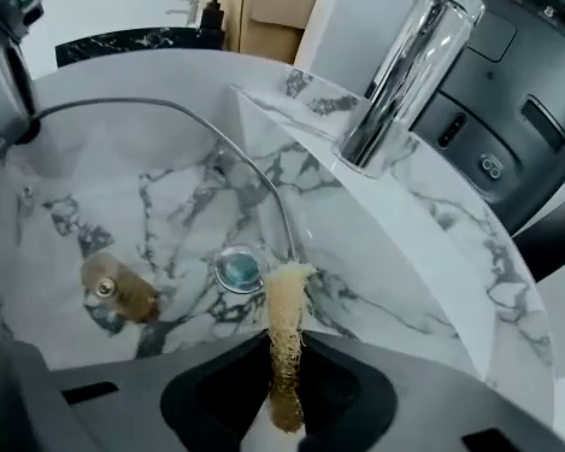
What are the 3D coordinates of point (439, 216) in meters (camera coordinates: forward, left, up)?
(0.129, -0.135, 0.011)

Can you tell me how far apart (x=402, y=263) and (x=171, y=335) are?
0.188 meters

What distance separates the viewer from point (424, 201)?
137 mm

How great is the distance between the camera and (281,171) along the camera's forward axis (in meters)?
0.164

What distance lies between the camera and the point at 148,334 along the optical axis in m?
0.123

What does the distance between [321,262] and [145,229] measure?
7.90 inches

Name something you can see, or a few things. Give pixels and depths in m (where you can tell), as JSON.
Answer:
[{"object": "drain", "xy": [239, 269], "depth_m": 0.194}, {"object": "chrome faucet", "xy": [405, 50]}]

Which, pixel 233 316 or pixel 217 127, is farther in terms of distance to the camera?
pixel 217 127

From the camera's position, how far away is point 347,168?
0.432 feet

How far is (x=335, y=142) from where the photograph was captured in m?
0.149

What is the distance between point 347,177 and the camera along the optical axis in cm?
12.1

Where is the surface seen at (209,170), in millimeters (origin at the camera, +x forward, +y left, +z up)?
(287, 122, 93)

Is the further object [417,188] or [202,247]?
[202,247]

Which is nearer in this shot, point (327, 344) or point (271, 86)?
point (327, 344)

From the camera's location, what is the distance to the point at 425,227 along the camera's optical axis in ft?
0.386

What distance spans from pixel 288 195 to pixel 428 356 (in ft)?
0.537

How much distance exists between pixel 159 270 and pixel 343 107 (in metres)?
0.261

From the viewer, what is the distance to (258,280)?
0.193 metres
